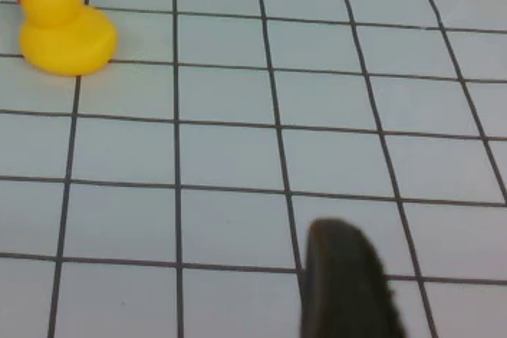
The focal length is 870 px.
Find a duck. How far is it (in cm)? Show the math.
Location: (68, 39)
Endpoints: (27, 61), (85, 6)
Size in the image = sqrt((85 - 27)^2 + (61 - 6)^2) = 80 px
Real size ≈ 4.1 cm
Distance = focal length * real size / size in the image = 870 * 4.1 / 80 = 44.6 cm
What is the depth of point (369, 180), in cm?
40.4
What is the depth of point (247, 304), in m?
0.349
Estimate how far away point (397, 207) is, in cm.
39.2
